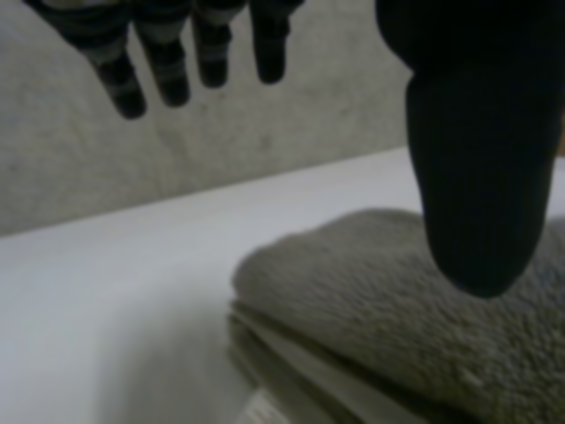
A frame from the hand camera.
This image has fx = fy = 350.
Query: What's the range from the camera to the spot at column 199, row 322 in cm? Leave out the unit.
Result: 34.9
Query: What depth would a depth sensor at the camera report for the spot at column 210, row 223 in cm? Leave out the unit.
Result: 54.2
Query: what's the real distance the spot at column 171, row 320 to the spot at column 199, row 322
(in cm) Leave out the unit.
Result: 3.0
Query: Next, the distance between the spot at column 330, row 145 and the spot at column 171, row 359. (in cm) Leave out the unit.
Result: 58.7
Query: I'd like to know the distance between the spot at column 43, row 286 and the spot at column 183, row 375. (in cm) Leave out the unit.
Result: 23.0
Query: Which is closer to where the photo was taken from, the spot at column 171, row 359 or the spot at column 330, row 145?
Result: spot at column 171, row 359
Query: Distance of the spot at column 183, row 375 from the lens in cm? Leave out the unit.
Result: 29.4
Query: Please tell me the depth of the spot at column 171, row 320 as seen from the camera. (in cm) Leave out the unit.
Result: 35.1
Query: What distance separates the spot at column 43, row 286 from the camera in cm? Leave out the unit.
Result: 40.3
